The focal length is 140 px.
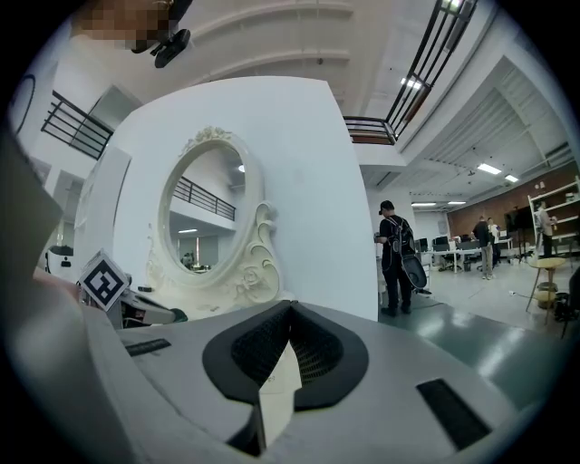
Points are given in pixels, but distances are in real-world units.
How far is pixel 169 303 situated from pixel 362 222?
0.742 metres

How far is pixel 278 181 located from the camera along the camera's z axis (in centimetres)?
48.8

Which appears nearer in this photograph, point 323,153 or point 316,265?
point 316,265

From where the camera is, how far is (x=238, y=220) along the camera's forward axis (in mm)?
464

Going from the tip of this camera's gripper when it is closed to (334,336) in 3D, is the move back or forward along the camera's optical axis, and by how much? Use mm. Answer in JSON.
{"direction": "back", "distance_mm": 49}

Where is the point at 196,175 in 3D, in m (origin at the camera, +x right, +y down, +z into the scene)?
(-0.448, -0.269, 0.552)

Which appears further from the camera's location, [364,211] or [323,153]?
[323,153]

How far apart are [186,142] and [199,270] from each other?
59.9 cm

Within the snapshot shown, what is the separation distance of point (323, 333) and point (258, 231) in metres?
0.368

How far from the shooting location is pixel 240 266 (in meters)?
0.404

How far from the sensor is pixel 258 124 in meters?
0.541

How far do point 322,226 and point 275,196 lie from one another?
19.4 centimetres

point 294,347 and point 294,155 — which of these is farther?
point 294,155

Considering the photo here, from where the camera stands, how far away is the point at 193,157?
54.3 centimetres

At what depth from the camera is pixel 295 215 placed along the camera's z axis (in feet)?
1.517

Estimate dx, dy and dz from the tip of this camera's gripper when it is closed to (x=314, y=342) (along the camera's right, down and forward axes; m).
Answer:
(0.022, 0.015, -0.037)

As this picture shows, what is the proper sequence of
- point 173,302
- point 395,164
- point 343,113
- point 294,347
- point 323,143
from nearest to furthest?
point 294,347 → point 173,302 → point 323,143 → point 395,164 → point 343,113

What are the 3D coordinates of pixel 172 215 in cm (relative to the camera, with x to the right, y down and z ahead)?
(-55.4, -7.8, 52.8)

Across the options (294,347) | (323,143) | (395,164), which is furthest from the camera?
(395,164)

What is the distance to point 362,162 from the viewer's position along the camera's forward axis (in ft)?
6.514

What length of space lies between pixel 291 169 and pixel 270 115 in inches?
13.66

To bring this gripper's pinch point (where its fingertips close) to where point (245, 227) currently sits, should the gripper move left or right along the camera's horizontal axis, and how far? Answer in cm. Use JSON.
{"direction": "left", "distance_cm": 13.1}

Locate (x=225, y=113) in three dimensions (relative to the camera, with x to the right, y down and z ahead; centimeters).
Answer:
(-35.6, -64.9, 57.3)

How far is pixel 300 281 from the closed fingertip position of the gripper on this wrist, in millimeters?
337

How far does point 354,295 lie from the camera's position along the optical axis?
0.400 metres

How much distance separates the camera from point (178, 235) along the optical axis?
0.510 metres

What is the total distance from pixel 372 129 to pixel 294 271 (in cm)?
360.7
